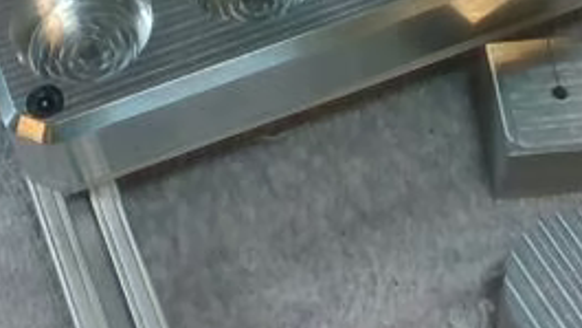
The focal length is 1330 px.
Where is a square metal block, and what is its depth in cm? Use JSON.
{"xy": [561, 135], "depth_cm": 39.4}
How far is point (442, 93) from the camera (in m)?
0.437
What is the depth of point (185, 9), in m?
0.388
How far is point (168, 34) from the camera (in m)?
0.383
